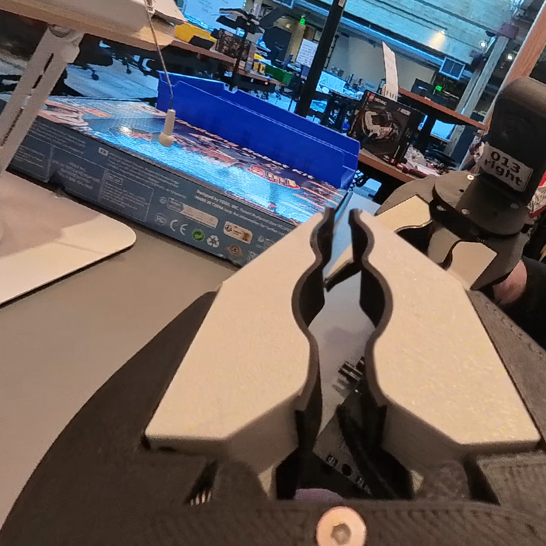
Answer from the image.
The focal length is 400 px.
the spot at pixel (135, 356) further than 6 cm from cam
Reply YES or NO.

YES.

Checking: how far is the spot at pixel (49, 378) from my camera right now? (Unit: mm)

225 mm.

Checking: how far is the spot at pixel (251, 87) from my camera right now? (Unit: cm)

351.8 cm.

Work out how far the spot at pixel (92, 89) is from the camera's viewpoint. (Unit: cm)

363.2 cm.

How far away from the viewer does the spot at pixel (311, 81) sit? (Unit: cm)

158.3 cm.

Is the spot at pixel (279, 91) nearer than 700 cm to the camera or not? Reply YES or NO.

YES.

